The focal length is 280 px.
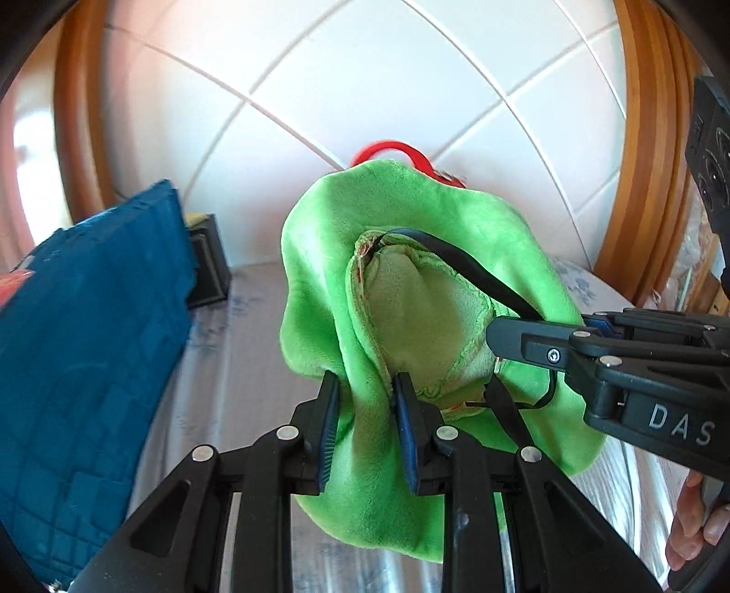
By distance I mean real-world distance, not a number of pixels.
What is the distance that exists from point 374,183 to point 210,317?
0.490 m

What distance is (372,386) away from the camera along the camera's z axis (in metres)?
0.109

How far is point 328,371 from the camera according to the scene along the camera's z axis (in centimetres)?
12.2

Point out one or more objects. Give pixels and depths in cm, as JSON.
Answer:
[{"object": "black box", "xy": [210, 264], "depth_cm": 51.0}]

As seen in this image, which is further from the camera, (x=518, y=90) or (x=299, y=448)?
(x=518, y=90)

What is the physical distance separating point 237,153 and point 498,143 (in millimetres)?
611

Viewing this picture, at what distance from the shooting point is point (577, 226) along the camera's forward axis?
662 millimetres

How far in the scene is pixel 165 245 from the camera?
32.7 centimetres

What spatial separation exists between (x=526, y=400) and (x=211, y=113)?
0.726 m

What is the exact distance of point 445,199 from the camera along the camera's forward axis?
182 millimetres

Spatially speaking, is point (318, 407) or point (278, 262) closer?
point (318, 407)

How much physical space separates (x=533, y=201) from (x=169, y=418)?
36.64 inches

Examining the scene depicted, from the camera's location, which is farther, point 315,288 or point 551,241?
point 551,241

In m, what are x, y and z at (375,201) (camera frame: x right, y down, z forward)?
(0.008, -0.067, 0.170)

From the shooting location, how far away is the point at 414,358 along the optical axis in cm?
13.1

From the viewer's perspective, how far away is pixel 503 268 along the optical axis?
0.149 meters

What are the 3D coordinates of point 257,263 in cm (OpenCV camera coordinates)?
(-27.8, -11.4, 69.5)

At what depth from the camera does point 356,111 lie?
491mm
